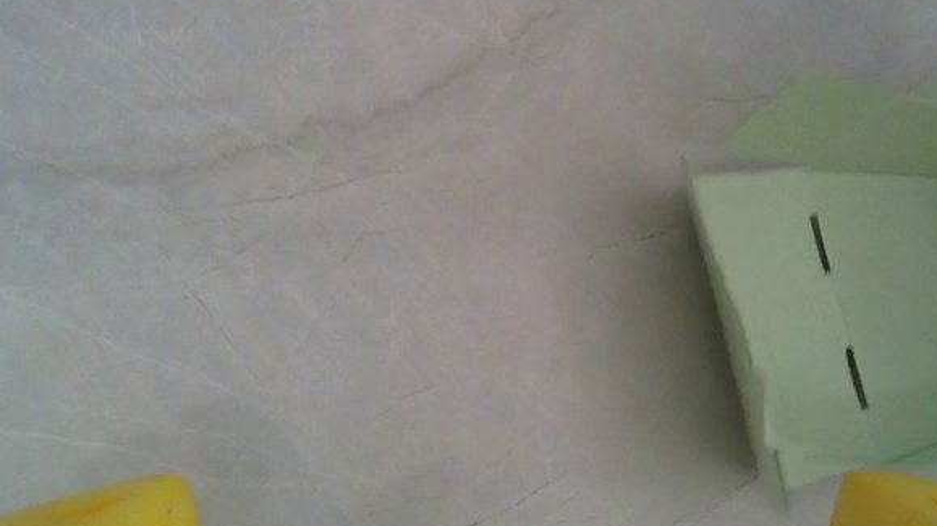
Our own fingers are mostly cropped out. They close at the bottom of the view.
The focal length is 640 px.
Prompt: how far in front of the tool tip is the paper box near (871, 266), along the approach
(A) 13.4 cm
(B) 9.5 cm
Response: A

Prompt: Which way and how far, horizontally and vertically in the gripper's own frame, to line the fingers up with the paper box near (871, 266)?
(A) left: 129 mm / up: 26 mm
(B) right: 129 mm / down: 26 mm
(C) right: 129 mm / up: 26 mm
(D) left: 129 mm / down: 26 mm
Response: B

